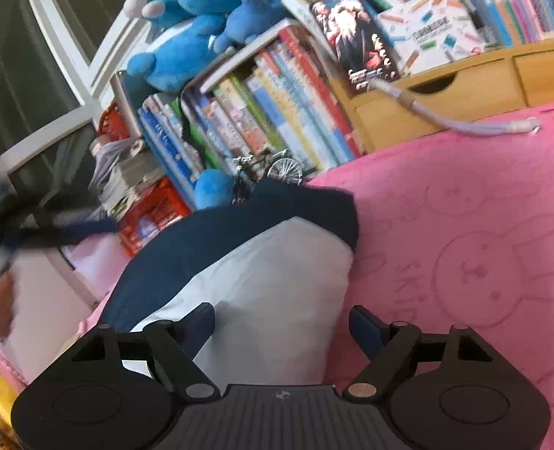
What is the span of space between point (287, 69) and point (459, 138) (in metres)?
0.260

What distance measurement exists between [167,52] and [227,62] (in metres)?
0.119

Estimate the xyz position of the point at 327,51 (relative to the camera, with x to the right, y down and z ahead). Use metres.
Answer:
(0.070, -0.249, 0.334)

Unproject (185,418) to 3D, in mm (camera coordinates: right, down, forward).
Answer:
(-19, 39, 44)

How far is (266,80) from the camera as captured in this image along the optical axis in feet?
1.322

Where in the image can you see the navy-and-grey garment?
[261, 263]

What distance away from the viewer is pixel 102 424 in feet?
0.120

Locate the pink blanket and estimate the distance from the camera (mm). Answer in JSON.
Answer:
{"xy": [460, 218], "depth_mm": 170}

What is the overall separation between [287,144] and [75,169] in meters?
0.698

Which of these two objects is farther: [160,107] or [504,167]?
[160,107]

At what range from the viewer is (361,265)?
0.646 feet

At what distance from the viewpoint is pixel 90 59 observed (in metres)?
0.643

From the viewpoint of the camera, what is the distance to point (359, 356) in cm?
12.7

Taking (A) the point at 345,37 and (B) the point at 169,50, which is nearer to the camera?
(A) the point at 345,37

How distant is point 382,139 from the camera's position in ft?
1.110

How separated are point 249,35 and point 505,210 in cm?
41.1

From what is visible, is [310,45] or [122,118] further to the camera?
[122,118]

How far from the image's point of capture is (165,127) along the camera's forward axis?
1.533 ft

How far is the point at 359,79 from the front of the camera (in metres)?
0.329
